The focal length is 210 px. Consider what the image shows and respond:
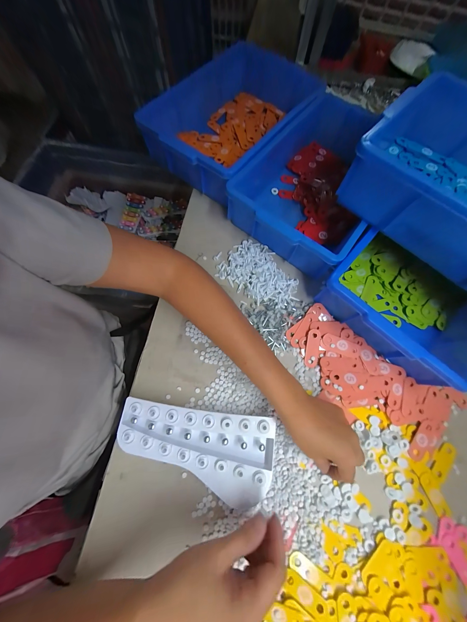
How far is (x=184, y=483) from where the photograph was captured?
316 mm

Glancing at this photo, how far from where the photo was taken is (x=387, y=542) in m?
0.300

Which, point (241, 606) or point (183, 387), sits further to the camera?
point (183, 387)

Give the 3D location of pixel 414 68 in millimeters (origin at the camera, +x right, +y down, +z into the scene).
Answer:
(501, -674, 579)

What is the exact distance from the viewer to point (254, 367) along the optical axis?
28.2cm

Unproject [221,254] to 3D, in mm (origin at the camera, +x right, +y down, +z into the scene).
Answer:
(-26, -119, 437)

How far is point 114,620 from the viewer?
0.192m

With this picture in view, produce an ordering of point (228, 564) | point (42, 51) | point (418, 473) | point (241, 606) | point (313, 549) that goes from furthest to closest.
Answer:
point (42, 51) → point (418, 473) → point (313, 549) → point (228, 564) → point (241, 606)

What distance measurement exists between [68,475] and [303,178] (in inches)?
28.76

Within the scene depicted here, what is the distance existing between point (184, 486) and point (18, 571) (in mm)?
358

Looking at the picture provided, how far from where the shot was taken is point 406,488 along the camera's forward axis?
1.059ft

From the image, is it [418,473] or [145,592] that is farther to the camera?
[418,473]

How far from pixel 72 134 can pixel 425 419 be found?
1.583 m

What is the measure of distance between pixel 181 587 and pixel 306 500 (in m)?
0.198

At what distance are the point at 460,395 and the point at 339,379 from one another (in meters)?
0.222

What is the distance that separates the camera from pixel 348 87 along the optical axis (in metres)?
0.601

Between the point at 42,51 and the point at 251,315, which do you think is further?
the point at 42,51

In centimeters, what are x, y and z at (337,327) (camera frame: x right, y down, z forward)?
(19.2, 3.0, 38.5)

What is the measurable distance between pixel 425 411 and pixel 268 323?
0.982 feet

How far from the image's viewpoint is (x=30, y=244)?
0.179 metres

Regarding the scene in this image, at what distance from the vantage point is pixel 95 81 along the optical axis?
0.707m

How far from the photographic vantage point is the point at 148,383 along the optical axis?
1.144 ft

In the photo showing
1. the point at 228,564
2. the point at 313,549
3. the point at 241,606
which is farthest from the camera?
the point at 313,549
